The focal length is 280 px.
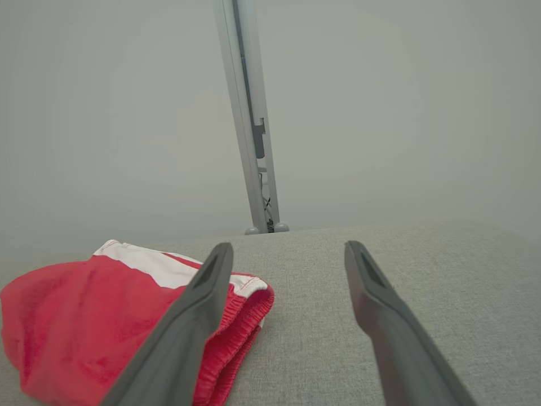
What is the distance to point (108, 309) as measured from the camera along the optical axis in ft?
0.853

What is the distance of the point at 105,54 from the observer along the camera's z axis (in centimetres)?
59.1

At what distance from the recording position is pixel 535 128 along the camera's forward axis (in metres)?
0.597

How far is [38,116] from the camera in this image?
0.637 meters

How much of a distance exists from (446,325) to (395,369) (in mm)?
205

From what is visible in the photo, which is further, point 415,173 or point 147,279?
point 415,173

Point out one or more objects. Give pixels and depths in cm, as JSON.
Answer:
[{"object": "upright metal post", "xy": [243, 113], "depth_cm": 63.2}]

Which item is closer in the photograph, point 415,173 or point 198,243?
point 198,243

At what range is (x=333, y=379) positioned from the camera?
18.1cm

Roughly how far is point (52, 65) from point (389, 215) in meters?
0.826

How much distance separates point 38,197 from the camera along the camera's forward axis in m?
0.707

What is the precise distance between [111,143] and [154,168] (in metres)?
0.104

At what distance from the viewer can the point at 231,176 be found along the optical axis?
680 millimetres

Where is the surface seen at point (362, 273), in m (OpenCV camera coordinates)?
(0.028, 0.021, 0.082)

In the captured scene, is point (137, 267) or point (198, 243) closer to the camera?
point (137, 267)

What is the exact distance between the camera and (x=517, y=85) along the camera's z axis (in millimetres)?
569

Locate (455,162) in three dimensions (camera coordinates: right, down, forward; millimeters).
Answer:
(438, -96, 639)

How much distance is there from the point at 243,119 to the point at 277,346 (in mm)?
523
